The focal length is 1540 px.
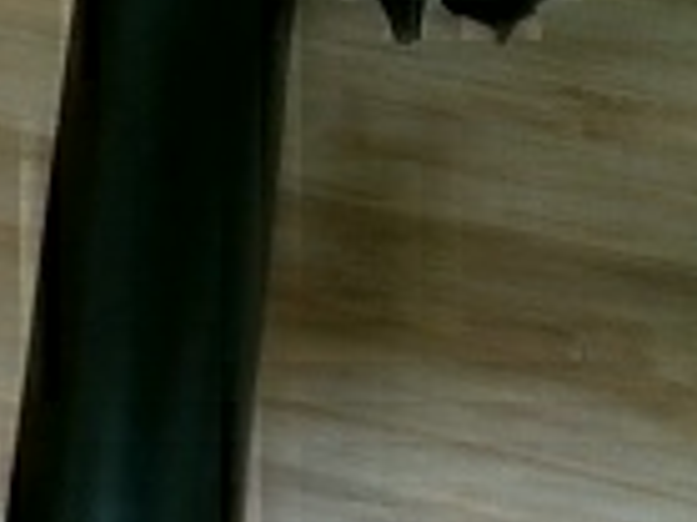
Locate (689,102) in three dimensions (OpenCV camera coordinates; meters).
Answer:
(0.043, -0.020, 0.208)

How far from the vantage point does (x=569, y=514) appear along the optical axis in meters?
0.195

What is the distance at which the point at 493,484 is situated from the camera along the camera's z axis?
195 mm

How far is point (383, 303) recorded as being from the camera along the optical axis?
0.656 ft

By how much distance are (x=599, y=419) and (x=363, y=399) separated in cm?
2.9

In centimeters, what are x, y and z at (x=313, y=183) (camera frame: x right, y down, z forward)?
(-0.5, -1.0, 20.3)

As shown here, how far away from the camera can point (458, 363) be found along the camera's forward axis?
7.81 inches

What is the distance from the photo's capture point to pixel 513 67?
8.17 inches

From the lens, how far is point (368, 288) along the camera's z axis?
200 millimetres

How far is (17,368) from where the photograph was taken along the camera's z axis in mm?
197

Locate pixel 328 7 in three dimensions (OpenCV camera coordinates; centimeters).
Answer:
(-0.3, -3.4, 20.8)

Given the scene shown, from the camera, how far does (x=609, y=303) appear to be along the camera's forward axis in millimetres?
201

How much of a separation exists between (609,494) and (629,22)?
62 mm

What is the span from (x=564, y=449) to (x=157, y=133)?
0.266 feet

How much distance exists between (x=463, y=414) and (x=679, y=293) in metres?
0.031

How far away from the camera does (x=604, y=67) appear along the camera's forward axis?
8.20 inches
